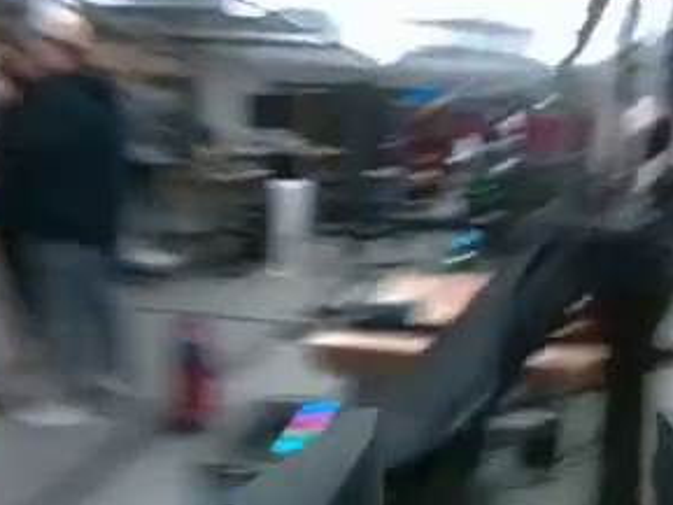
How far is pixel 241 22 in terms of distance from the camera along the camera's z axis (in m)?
4.764

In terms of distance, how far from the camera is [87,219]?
10.766ft

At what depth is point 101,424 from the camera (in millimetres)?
3441

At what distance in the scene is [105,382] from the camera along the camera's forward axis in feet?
11.455

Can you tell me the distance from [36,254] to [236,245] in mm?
1806

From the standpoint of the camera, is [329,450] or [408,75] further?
[408,75]

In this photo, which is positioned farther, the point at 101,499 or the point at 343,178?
the point at 343,178

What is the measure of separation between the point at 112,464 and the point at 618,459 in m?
2.760

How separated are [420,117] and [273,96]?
3.118ft

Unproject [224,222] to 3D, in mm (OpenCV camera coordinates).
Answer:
(-681, -182, 4975)

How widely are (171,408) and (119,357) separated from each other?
14.14 inches

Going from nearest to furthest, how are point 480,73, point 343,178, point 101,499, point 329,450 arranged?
point 329,450, point 101,499, point 480,73, point 343,178

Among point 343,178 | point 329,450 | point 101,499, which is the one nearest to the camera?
point 329,450

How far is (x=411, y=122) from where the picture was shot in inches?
173.49

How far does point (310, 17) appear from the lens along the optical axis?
4.303 meters

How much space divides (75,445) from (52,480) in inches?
12.33

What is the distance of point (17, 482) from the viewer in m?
2.897

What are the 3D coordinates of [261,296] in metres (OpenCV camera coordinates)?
(-0.461, 0.293, 5.012)

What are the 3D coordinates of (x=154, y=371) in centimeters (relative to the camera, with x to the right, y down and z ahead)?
(-91.2, 61.6, 402.0)

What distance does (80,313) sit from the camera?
133.07 inches

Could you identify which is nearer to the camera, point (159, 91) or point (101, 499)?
point (101, 499)

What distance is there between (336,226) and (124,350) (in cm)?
156.6

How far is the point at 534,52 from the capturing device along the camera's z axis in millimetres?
3927
